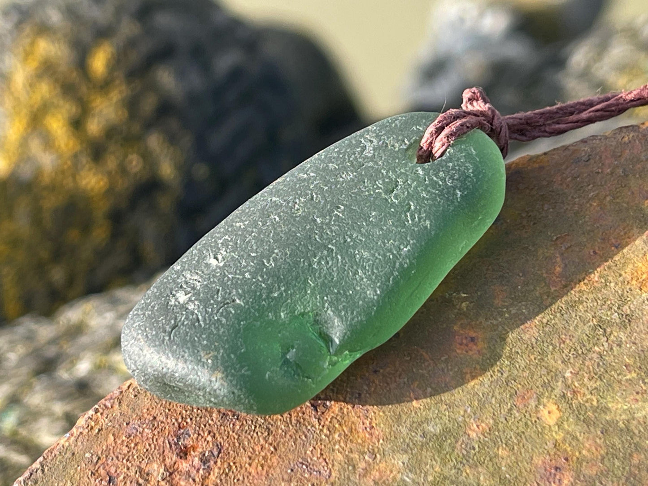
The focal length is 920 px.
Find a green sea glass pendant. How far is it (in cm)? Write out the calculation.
Position in the image: (314, 271)
Opposite edges: (142, 385), (495, 146)
Apparent size = √((495 - 142)² + (385 - 146)²) = 426 px
Physical size ≈ 3.3 cm
Distance = focal length · physical size / apparent size = 920 · 3.3 / 426 = 7.1 cm
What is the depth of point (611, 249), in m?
0.08
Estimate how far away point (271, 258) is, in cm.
7.2
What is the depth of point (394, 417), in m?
0.07
